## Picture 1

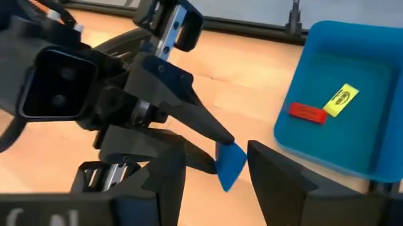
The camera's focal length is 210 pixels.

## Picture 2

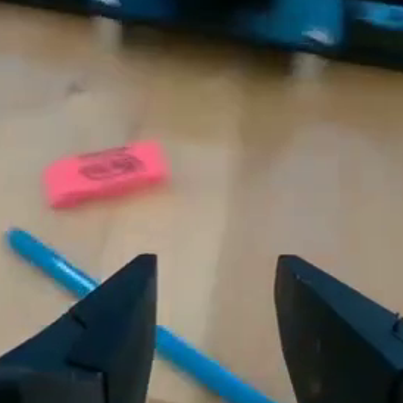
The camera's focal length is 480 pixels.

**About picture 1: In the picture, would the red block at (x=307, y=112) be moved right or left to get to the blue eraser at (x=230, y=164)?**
left

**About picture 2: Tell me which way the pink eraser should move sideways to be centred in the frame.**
right

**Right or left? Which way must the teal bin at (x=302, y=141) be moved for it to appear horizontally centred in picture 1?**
left

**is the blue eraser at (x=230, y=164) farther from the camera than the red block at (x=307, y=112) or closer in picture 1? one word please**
closer

